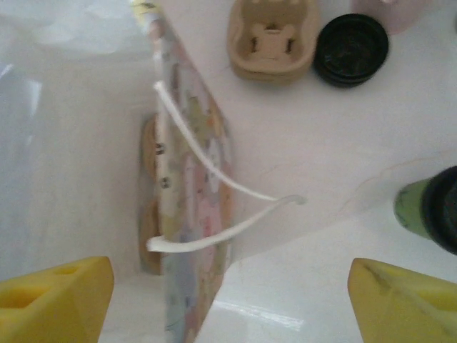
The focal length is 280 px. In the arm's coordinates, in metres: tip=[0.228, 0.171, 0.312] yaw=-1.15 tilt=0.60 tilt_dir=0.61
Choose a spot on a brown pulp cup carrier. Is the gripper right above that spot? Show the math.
Brown pulp cup carrier: at (272, 36)
Where the gripper would land: (256, 223)
Offset right in the picture ≈ 0.023 m
Offset up in the picture ≈ 0.247 m
Picture right, in the arm's axes = (cos(yaw), sin(yaw)) = (cos(-1.15), sin(-1.15)) = (0.408, -0.913)
Picture up, in the arm's axes = (-sin(yaw), cos(yaw)) = (0.913, 0.408)
Move = offset right × picture right + offset up × picture up = 0.023 × (0.408, -0.913) + 0.247 × (0.913, 0.408) = (0.235, 0.080) m
Target = tip + move = (0.228, 0.171) + (0.235, 0.080) = (0.463, 0.251) m
Length of the move = √(0.235² + 0.080²) = 0.248 m
Lined up (within 0.02 m)? 0.248 ≥ 0.02, so no
